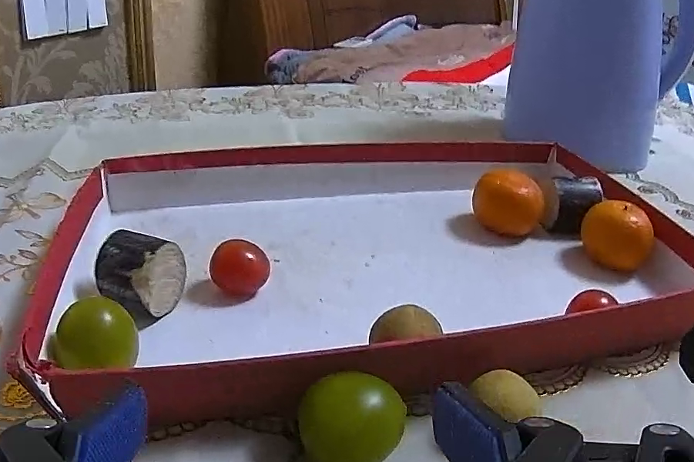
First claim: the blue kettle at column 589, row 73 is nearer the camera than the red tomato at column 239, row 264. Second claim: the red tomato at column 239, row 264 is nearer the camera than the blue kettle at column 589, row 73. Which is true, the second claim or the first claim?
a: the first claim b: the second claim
b
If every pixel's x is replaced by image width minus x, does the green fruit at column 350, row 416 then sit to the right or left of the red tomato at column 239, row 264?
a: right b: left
b
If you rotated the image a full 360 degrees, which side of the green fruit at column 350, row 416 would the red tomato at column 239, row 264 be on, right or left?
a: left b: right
a
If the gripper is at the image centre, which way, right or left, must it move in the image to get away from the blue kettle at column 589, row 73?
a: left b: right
a
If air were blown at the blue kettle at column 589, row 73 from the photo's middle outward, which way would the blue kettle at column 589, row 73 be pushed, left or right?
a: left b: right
b
